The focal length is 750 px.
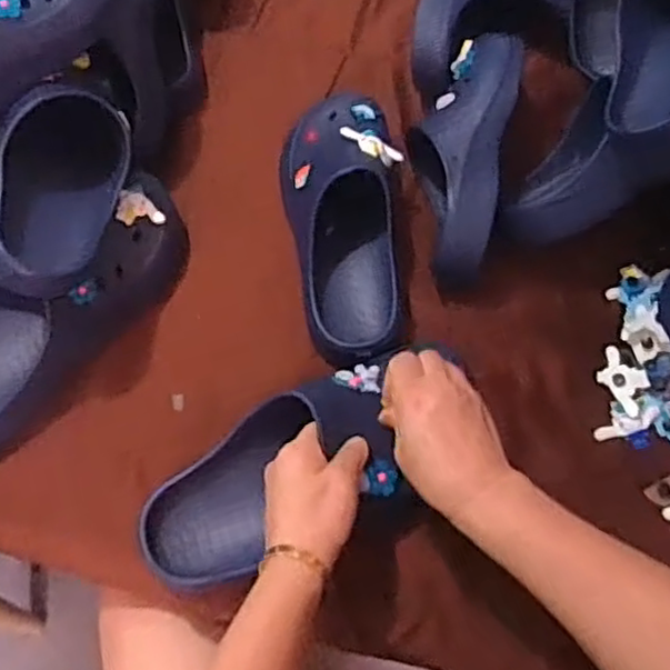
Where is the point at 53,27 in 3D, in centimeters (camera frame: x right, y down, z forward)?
(-23.8, -26.1, 59.6)

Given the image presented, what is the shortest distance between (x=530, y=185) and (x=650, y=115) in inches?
7.49

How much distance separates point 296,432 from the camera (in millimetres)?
577

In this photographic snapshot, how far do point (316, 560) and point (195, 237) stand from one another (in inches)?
13.75

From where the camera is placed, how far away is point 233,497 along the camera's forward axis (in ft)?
1.953

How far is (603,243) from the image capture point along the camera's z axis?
71.7cm

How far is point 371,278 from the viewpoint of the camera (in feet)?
2.234

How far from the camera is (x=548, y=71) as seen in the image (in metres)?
0.805

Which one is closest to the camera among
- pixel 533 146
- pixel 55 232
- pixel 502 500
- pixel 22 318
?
pixel 502 500

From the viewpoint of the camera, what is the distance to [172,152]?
0.750 meters

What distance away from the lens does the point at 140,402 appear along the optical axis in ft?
2.201

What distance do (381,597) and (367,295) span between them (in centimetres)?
24.0

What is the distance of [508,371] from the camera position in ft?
2.245

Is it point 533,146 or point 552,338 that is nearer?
point 552,338

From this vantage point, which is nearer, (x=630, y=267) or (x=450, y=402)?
(x=450, y=402)

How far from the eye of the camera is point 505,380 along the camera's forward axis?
0.682 metres

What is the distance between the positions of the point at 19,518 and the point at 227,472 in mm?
173

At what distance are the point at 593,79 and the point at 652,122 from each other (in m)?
0.171

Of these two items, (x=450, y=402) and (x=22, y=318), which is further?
(x=22, y=318)

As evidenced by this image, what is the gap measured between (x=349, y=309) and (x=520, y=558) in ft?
0.848

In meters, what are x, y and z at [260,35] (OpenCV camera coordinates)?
(-0.089, -0.363, 0.850)

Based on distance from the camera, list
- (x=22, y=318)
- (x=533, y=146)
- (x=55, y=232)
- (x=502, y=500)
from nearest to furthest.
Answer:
(x=502, y=500), (x=55, y=232), (x=22, y=318), (x=533, y=146)

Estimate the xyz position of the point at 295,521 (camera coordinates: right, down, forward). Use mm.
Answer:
(-26, 118, 523)
